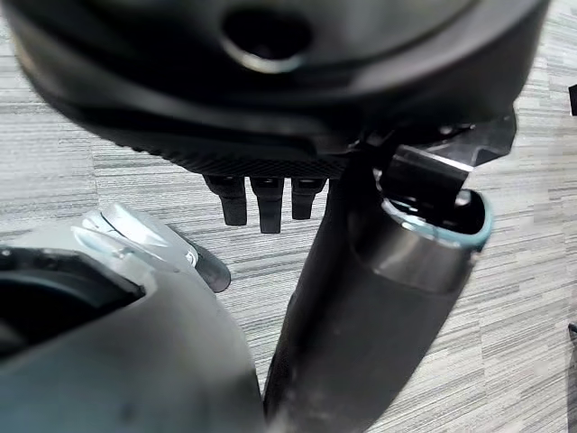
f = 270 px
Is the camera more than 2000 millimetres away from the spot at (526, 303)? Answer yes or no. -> No
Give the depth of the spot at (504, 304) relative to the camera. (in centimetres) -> Around 83 centimetres
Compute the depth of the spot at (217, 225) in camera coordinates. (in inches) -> Around 23 inches
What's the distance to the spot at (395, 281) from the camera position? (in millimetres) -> Around 64 millimetres
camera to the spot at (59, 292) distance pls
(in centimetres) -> Around 13 centimetres
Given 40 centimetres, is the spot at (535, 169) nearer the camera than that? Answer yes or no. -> No
